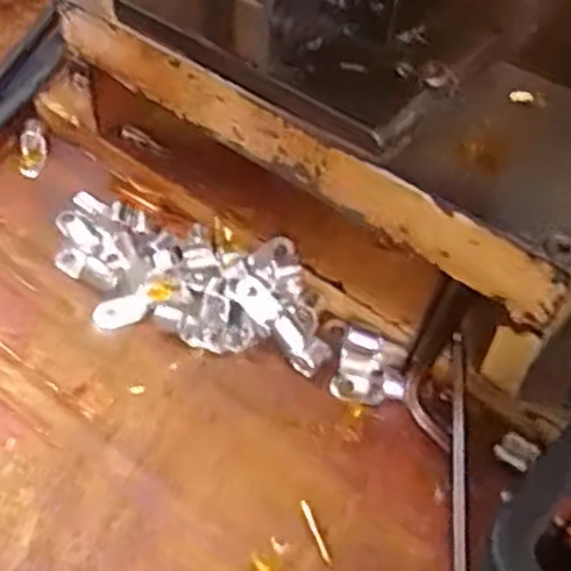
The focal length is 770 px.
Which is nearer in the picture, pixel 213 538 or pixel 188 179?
pixel 213 538

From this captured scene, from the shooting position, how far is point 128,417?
287mm

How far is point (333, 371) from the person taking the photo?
302mm

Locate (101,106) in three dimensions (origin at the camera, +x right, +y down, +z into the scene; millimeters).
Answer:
(-86, -83, 359)

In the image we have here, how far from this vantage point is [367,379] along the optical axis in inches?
11.83

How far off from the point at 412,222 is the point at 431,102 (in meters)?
0.043

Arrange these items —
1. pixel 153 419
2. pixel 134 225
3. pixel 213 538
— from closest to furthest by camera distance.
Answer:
pixel 213 538 → pixel 153 419 → pixel 134 225

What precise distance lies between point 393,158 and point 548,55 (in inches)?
3.22

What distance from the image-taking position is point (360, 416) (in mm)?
290

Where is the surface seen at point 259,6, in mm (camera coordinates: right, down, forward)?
(-9, -92, 258)

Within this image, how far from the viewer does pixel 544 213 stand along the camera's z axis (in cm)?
24.7

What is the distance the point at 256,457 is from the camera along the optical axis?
0.278m

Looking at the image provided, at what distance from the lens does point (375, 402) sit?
0.969ft

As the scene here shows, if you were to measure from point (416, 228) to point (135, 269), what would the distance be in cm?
12.7

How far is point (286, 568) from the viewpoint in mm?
253

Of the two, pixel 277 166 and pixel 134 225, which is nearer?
pixel 277 166

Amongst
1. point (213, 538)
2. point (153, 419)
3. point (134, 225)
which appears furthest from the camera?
point (134, 225)

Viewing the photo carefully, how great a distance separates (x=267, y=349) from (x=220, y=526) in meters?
0.076

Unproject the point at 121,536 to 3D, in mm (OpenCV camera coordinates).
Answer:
(-55, 84, 256)

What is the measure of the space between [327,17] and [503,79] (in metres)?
0.069

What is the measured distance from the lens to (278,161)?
0.292m

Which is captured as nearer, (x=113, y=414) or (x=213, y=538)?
(x=213, y=538)

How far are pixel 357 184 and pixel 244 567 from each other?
0.134 meters
